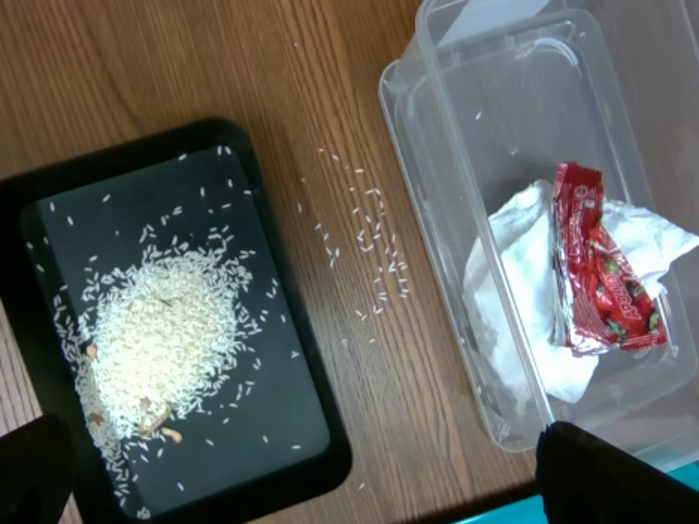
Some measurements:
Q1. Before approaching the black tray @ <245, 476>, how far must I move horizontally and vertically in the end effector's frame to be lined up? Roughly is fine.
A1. Left: 5 cm, then down: 23 cm.

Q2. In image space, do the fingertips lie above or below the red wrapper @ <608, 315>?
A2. Below.

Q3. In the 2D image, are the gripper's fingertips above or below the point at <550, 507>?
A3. Above.

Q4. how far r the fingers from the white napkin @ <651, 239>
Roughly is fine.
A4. 35 cm.

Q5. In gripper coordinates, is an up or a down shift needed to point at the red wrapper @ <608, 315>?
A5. Down.

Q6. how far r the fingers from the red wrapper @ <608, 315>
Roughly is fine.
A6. 31 cm.

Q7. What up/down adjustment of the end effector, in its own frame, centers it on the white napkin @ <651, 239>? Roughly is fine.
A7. Down: 6 cm.

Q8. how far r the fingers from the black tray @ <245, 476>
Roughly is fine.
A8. 30 cm.

